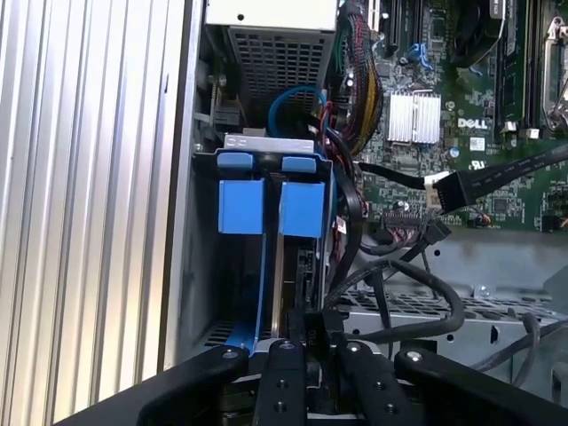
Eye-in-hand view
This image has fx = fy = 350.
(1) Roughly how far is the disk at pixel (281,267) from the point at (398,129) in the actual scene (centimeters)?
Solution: 18.9 centimetres
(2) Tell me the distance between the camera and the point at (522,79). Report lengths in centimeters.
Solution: 28.1 centimetres
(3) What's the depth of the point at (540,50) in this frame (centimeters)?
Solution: 30.3 centimetres
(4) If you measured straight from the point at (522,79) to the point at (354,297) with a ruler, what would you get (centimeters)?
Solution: 22.2 centimetres
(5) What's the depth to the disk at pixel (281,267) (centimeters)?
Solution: 17.6 centimetres
